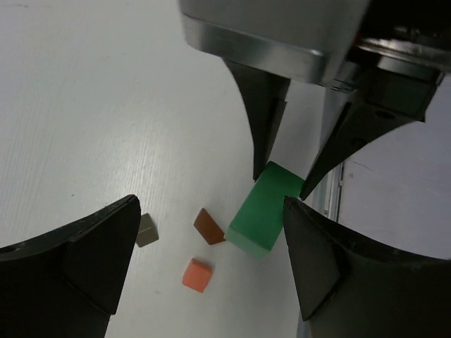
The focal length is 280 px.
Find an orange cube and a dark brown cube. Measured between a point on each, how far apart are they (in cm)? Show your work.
Orange cube: at (198, 274), depth ≈ 35.4 cm
Dark brown cube: at (206, 224), depth ≈ 36.1 cm
Difference across the image ≈ 6.3 cm
Depth difference = 36.1 - 35.4 = 0.7 cm
Distance = √(difference across the image² + depth difference²) = √(6.3² + 0.7²) = 6.3 cm
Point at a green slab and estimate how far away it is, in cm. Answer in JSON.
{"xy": [254, 230], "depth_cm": 17.8}
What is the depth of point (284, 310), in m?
0.390
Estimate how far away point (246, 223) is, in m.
0.179
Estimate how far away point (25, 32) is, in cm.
39.1
